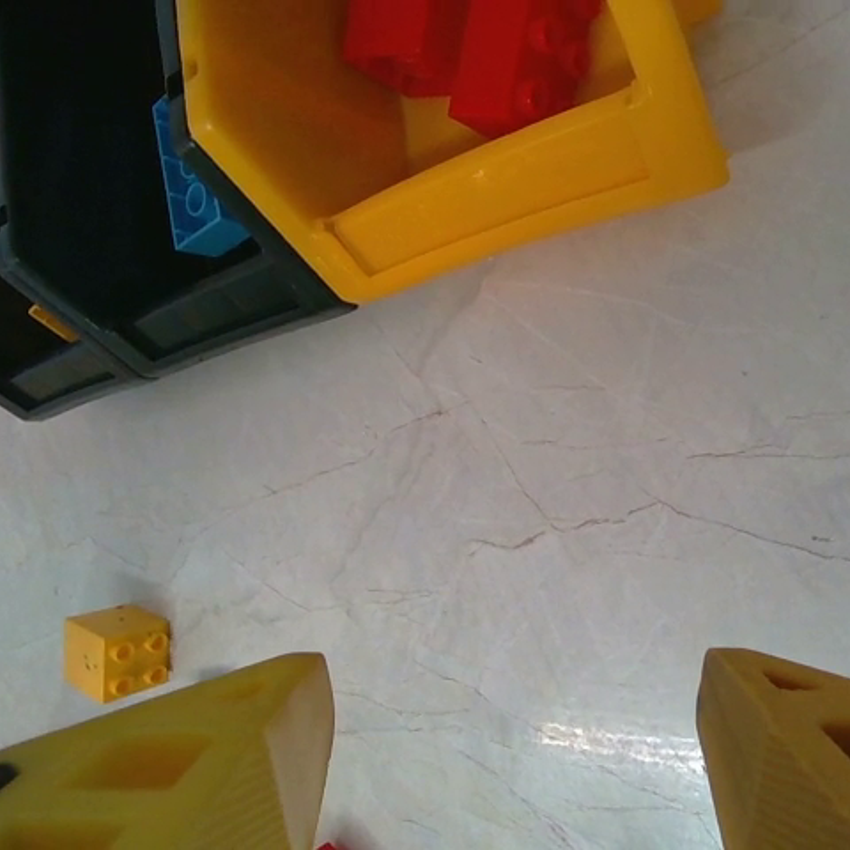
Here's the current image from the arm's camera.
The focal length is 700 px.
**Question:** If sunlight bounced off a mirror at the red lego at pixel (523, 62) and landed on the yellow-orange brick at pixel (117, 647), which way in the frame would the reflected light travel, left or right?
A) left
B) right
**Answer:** A)

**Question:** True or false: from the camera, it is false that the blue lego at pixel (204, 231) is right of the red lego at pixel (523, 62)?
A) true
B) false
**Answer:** A)

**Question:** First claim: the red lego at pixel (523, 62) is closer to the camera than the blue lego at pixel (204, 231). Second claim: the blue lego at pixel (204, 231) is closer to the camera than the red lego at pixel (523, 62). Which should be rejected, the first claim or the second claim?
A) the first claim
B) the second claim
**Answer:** B)

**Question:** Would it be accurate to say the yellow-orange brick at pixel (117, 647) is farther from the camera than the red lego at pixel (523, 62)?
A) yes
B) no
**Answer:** A)

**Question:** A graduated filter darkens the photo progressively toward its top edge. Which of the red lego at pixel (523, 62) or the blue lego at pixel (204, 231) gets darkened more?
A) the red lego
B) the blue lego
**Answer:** A)

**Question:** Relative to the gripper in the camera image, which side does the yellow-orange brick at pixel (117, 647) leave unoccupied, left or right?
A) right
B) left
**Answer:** A)

